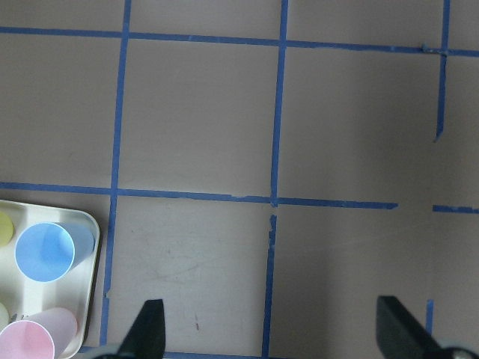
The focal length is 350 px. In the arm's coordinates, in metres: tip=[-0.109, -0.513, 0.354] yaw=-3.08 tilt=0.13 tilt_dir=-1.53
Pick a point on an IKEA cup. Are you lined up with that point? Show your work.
IKEA cup: at (50, 248)
Spot straight below the gripper: (249, 225)
Gap right in the image ≈ -0.282 m
Gap up in the image ≈ -0.029 m
Image right, in the arm's axes = (cos(yaw), sin(yaw)) = (cos(-3.08), sin(-3.08)) = (-0.998, -0.062)
Image up, in the arm's axes = (-sin(yaw), cos(yaw)) = (0.062, -0.998)
Move = gap right × image right + gap up × image up = -0.282 × (-0.998, -0.062) + (-0.029) × (0.062, -0.998) = (0.280, 0.046) m
Goal = tip + move = (-0.109, -0.513) + (0.280, 0.046) = (0.171, -0.467) m
Distance to move = √(0.280² + 0.046²) = 0.284 m
Lined up (within 0.02 m)? 0.284 ≥ 0.02, so no
